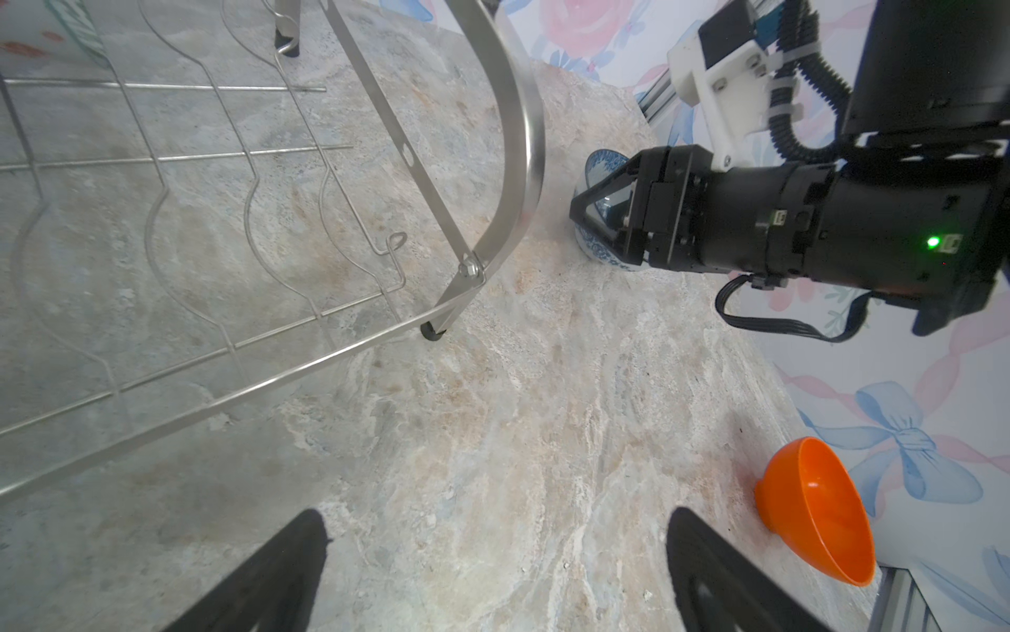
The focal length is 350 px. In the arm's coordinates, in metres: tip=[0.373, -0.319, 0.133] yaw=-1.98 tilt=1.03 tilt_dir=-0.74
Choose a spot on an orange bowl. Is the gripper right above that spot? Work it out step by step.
Orange bowl: pixel (797, 510)
Where the gripper would land: (385, 527)
Offset right in the image ≈ 0.332 m
Offset up in the image ≈ 0.009 m
Image right, in the arm's axes = (cos(yaw), sin(yaw)) = (cos(-1.98), sin(-1.98)) = (-0.398, -0.917)
Image up, in the arm's axes = (-sin(yaw), cos(yaw)) = (0.917, -0.398)
Move = offset right * image right + offset up * image up = 0.332 * (-0.398, -0.917) + 0.009 * (0.917, -0.398) = (-0.124, -0.308) m
New position = tip + move = (0.373, -0.319) + (-0.124, -0.308) = (0.249, -0.627) m
Distance to move = sqrt((-0.124)^2 + (-0.308)^2) = 0.332 m
Lined up (within 0.02 m)? 0.332 >= 0.02, so no
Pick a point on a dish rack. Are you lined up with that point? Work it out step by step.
Dish rack: pixel (485, 25)
Where the gripper would land: (385, 527)
Offset right in the image ≈ -0.023 m, ignoring height (the point only appears right of the landing spot because of the viewpoint)
Offset up in the image ≈ 0.146 m
Image right, in the arm's axes = (cos(yaw), sin(yaw)) = (cos(-1.98), sin(-1.98)) = (-0.398, -0.917)
Image up, in the arm's axes = (-sin(yaw), cos(yaw)) = (0.917, -0.398)
Move = offset right * image right + offset up * image up = -0.023 * (-0.398, -0.917) + 0.146 * (0.917, -0.398) = (0.143, -0.037) m
New position = tip + move = (0.373, -0.319) + (0.143, -0.037) = (0.516, -0.356) m
Distance to move = sqrt(0.143^2 + (-0.037)^2) = 0.148 m
Lined up (within 0.02 m)? 0.148 >= 0.02, so no
